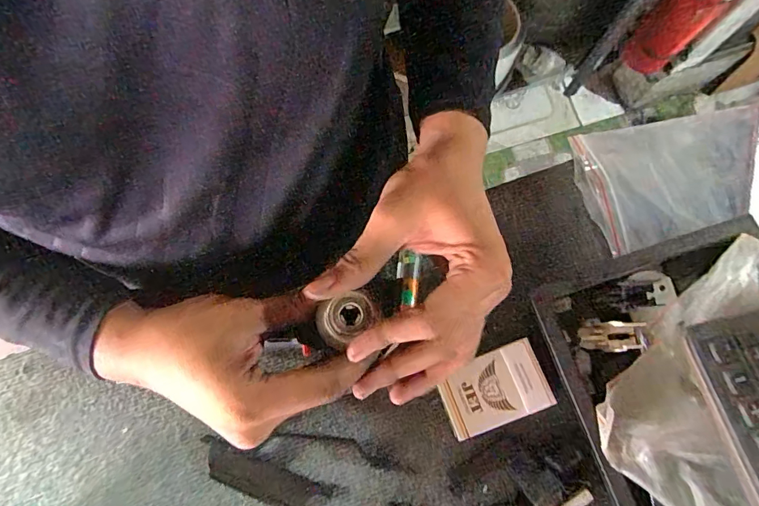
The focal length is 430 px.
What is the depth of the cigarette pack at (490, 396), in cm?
37.9
